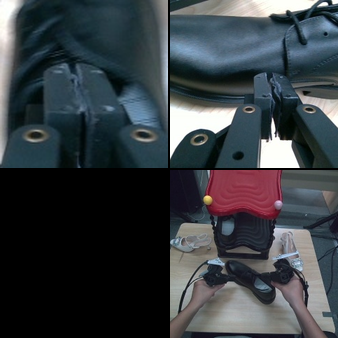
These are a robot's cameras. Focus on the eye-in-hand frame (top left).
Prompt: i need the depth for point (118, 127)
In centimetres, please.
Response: 8.1 centimetres.

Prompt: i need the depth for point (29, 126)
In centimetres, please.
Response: 7.4 centimetres.

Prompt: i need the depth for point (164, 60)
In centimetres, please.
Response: 22.4 centimetres.

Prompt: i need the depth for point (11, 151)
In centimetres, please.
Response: 6.5 centimetres.

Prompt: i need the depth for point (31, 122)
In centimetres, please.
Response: 8.6 centimetres.

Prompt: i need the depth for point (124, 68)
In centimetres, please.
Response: 12.6 centimetres.

